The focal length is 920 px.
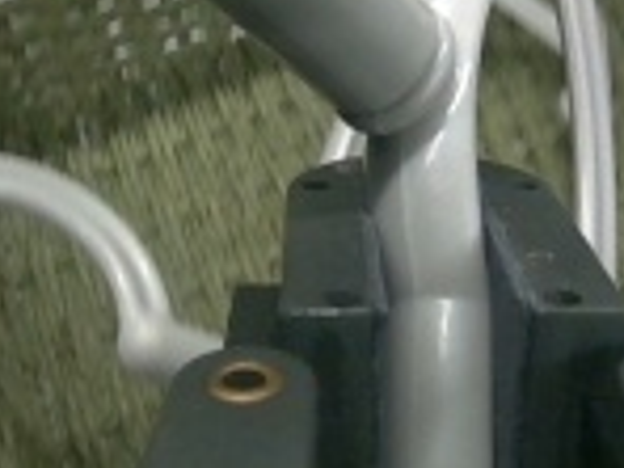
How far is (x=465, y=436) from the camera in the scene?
3.27 inches

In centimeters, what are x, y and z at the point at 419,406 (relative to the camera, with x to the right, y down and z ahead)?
(1.0, 1.6, 8.4)

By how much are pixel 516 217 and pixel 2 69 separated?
227 mm

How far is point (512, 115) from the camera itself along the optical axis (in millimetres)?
298

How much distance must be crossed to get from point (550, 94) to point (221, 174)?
0.367ft

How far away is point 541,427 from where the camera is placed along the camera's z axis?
82 millimetres

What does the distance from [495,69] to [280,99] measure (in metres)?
0.07

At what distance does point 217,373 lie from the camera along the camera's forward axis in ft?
0.24

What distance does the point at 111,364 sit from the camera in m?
0.27

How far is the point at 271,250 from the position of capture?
283mm

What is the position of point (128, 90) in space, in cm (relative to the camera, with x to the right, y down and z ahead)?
(-6.2, -4.9, 31.2)

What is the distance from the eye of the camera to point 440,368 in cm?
8.5

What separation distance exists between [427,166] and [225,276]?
0.19 metres

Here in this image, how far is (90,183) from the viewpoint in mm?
300

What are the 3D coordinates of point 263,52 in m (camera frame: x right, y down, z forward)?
(-0.017, -0.064, 0.318)

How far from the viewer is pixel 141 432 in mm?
261
